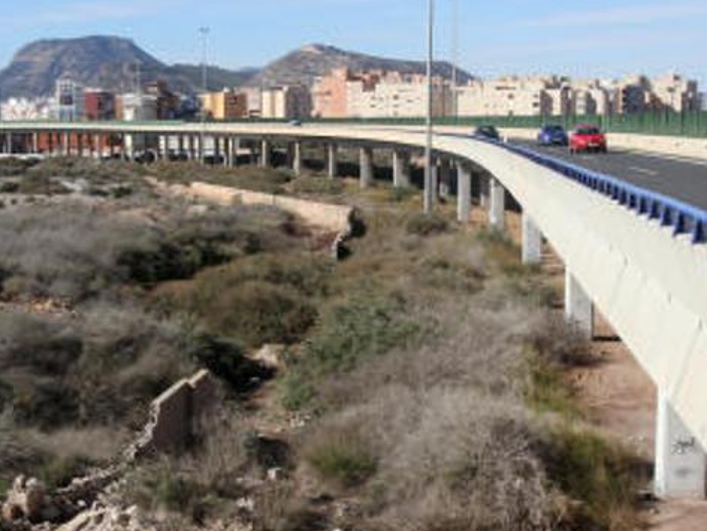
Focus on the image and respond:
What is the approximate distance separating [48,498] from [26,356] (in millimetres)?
8173

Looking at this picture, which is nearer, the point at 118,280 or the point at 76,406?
the point at 76,406

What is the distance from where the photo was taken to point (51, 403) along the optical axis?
2163cm

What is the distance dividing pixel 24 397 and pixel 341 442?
632 cm

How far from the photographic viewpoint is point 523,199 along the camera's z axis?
106 feet

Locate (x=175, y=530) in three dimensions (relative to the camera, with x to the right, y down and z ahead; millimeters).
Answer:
(-2205, 3280, 15191)

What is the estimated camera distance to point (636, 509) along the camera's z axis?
16.1 meters

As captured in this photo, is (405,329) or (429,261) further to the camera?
(429,261)

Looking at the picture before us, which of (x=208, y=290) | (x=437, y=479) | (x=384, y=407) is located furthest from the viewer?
(x=208, y=290)

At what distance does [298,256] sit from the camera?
147 feet

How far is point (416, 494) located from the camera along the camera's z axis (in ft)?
51.0

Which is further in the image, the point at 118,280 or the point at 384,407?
the point at 118,280

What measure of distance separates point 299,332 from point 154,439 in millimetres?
13446

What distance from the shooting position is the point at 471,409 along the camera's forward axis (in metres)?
16.5

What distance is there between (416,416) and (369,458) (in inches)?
40.1

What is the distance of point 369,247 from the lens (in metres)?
47.7

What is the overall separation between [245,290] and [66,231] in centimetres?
1707

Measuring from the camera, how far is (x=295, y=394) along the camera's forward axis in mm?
22408

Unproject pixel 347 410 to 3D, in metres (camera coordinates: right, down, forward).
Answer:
(-0.10, 2.32, 19.74)

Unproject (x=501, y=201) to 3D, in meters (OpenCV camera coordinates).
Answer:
(6.13, -2.67, 51.50)

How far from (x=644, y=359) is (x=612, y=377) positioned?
1040 cm

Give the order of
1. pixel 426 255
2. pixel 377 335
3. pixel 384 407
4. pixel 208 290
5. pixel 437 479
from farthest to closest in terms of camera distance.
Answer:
1. pixel 426 255
2. pixel 208 290
3. pixel 377 335
4. pixel 384 407
5. pixel 437 479

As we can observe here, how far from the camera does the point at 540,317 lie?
26070mm
